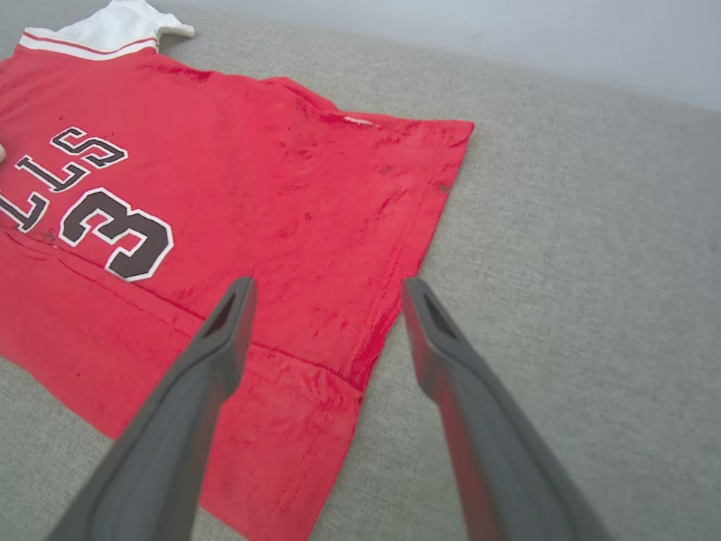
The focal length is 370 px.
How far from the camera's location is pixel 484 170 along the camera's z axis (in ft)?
0.817

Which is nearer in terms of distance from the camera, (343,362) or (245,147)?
(343,362)

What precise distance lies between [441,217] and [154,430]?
200mm

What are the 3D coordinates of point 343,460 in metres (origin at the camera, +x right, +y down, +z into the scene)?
(-0.008, 0.090, 0.175)

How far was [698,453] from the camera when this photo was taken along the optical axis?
7.15 inches

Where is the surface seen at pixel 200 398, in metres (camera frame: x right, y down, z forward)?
(-0.031, 0.025, 0.068)

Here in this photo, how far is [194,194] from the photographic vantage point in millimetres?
233

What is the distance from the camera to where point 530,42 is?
17.87 inches

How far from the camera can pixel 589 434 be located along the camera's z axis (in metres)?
0.183

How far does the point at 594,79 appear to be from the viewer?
18.24 inches

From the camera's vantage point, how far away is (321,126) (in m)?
0.259

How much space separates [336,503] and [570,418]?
0.119m

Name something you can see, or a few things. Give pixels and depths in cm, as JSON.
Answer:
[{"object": "garment", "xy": [266, 195], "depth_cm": 23.3}]

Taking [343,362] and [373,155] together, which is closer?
[343,362]

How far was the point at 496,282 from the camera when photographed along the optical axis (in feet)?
0.699

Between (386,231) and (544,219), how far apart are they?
97 mm

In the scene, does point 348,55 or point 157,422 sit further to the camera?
point 348,55

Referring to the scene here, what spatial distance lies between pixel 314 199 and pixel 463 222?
93 millimetres
